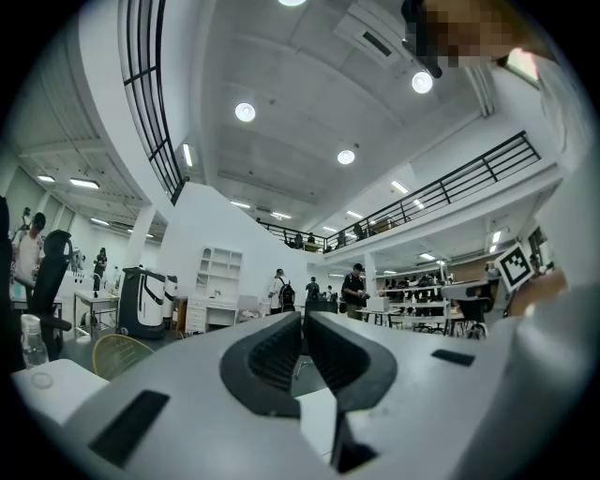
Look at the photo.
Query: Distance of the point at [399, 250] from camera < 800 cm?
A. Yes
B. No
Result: A
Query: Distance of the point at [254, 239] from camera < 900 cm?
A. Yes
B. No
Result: A
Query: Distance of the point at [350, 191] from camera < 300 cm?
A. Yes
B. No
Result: B
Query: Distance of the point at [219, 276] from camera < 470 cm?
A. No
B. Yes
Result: B
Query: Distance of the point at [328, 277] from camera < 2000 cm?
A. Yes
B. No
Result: A
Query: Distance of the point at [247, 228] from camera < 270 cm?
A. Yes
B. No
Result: B
